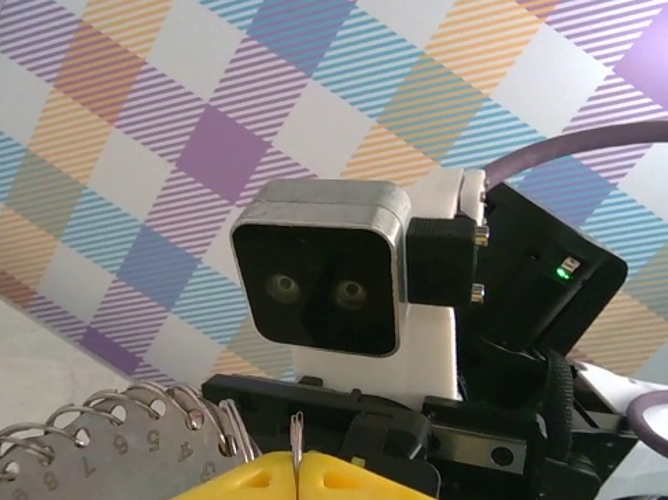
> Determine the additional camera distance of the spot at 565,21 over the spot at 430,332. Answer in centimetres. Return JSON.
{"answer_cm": 43.1}
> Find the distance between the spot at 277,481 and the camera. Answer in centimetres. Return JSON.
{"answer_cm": 7.7}
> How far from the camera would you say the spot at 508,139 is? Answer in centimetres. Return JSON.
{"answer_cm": 62.3}
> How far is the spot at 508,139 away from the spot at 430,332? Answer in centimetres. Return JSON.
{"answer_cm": 51.8}
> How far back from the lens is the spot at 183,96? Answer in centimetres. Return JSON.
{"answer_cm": 63.3}
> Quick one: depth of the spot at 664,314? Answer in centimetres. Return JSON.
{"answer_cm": 66.8}
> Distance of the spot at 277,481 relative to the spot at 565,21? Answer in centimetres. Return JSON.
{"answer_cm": 62.7}
